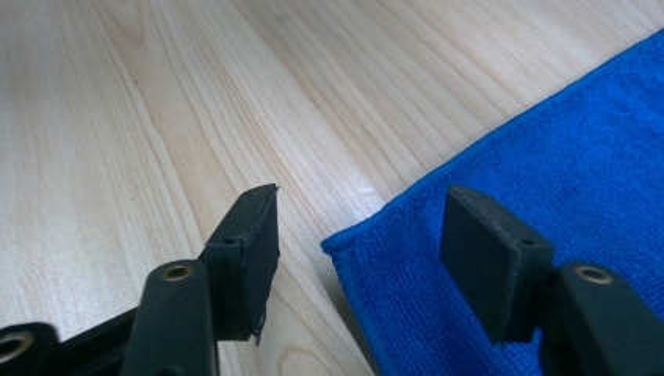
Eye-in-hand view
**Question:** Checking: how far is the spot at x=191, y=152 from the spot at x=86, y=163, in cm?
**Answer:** 4.8 cm.

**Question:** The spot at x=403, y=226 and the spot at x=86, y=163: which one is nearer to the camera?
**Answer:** The spot at x=403, y=226.

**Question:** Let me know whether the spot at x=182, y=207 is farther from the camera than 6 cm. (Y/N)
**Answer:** Y.

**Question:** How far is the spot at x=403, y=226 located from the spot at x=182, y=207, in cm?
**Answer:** 8.8 cm.

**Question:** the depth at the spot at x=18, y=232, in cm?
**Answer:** 13.8 cm.

